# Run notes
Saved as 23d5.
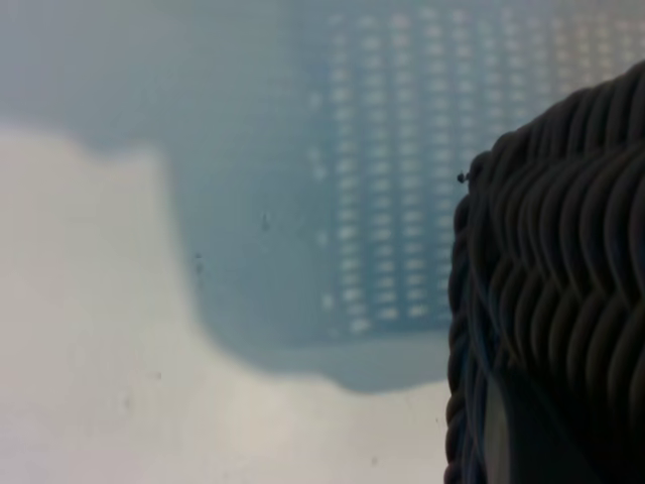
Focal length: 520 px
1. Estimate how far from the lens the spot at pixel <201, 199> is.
18.1 centimetres
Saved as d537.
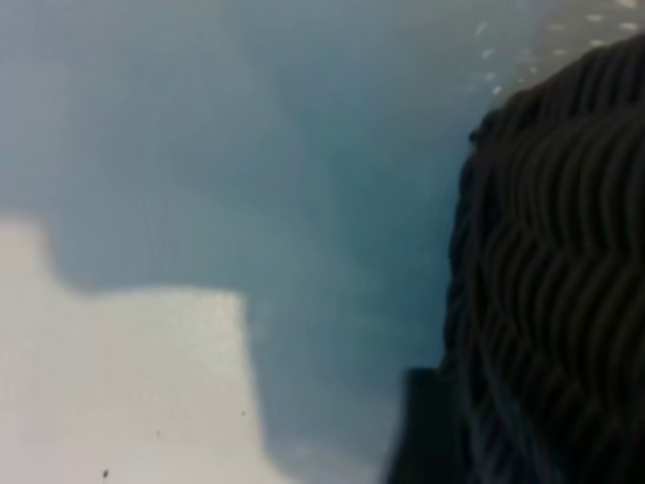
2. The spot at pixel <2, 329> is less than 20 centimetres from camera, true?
yes
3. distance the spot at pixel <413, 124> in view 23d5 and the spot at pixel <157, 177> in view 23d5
9.8 centimetres
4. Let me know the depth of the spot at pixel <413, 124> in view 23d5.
20.4 centimetres
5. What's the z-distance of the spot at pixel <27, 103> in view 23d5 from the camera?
16.1 centimetres
